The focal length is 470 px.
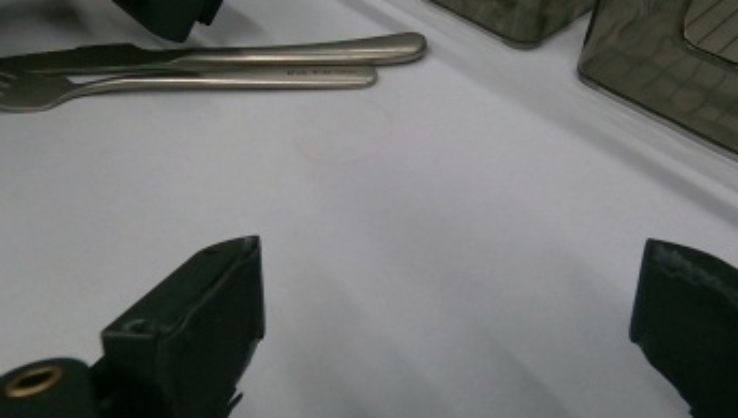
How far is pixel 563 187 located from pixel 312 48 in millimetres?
126

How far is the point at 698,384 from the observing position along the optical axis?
2.80 inches

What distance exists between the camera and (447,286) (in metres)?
0.137

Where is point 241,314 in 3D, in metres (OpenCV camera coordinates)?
(-0.021, 0.018, 0.080)

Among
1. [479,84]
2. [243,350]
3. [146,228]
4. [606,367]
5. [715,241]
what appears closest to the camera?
[243,350]

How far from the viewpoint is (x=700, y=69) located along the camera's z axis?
154 mm

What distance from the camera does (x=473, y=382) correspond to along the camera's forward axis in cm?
11.8

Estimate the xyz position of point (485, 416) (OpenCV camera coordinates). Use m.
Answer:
(0.029, 0.052, 0.112)

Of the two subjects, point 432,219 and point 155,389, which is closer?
point 155,389

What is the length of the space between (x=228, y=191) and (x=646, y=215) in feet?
0.467

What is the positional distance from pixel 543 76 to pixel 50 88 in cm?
21.2

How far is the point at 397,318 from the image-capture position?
0.432ft

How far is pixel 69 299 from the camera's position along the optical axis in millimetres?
145

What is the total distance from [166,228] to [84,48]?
0.126m

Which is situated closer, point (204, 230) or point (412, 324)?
point (412, 324)

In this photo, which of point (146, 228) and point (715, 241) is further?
point (146, 228)

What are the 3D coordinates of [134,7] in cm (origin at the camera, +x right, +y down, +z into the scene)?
(-9.6, -8.3, 20.1)

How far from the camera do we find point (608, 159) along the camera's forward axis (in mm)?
164

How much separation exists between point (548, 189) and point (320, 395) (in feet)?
0.327

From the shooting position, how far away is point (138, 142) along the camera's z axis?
189 millimetres

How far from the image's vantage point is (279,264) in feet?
0.482

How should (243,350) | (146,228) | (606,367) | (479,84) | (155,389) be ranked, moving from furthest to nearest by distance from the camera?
1. (479,84)
2. (146,228)
3. (606,367)
4. (243,350)
5. (155,389)

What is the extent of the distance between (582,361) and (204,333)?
0.098m
